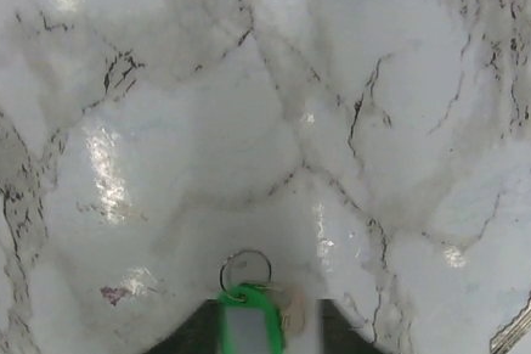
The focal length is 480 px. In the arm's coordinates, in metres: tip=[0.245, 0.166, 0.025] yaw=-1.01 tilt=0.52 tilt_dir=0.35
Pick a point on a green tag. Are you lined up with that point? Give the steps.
Green tag: pixel (252, 336)
Spot straight below the gripper: (267, 300)
Error right in the picture: about -0.005 m
Error up in the picture: about -0.013 m
Picture right, in the arm's axes = (cos(yaw), sin(yaw)) = (cos(-1.01), sin(-1.01)) = (0.532, -0.847)
Picture up, in the arm's axes = (-sin(yaw), cos(yaw)) = (0.847, 0.532)
Move = error right * picture right + error up * picture up = -0.005 * (0.532, -0.847) + (-0.013) * (0.847, 0.532) = (-0.014, -0.003) m
Target = tip + move = (0.245, 0.166) + (-0.014, -0.003) = (0.231, 0.163) m
Distance to move = sqrt((-0.014)^2 + (-0.003)^2) = 0.014 m
Lined up (within 0.02 m)? 0.014 < 0.02, so yes
